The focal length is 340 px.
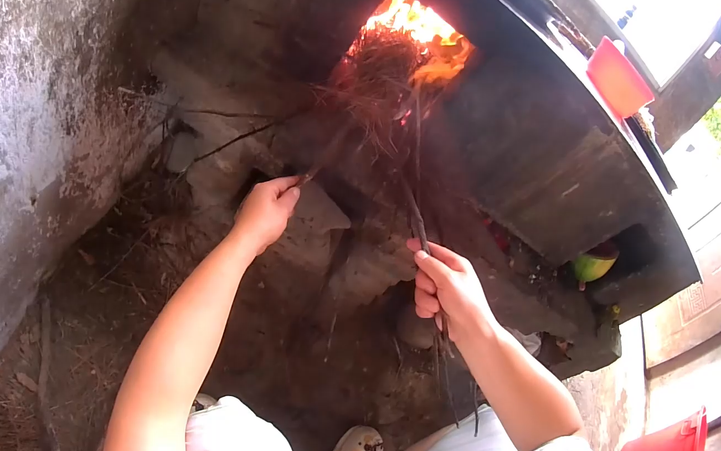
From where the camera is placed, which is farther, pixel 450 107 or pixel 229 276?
pixel 450 107

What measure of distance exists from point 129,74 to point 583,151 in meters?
0.812

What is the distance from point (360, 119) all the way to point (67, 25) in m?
0.458

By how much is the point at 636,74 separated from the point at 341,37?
24.72 inches

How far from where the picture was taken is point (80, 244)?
58.4 cm

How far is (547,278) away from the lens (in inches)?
27.01

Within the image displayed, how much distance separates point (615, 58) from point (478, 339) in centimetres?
63.9

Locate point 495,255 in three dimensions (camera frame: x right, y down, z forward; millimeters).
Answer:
(257, 63, 609)

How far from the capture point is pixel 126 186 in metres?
0.671

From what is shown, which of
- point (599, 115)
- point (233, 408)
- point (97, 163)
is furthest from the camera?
point (97, 163)

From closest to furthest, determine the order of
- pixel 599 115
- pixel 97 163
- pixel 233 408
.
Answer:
pixel 233 408
pixel 599 115
pixel 97 163

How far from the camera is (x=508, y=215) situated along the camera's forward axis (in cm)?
66.1

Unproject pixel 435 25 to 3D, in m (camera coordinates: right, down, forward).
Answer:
(0.195, -0.475, 0.707)

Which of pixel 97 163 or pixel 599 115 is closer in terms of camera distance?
pixel 599 115

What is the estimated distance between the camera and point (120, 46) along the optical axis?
373mm

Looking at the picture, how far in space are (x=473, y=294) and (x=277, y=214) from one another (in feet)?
0.780

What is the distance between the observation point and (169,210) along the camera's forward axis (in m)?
0.721

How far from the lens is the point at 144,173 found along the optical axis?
2.308 ft

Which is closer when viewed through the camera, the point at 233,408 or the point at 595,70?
the point at 233,408

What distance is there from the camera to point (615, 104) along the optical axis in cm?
57.5

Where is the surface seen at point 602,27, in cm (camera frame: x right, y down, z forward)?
(131.1, -94.2, 120.3)

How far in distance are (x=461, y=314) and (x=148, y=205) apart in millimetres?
734

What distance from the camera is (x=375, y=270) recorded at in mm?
728
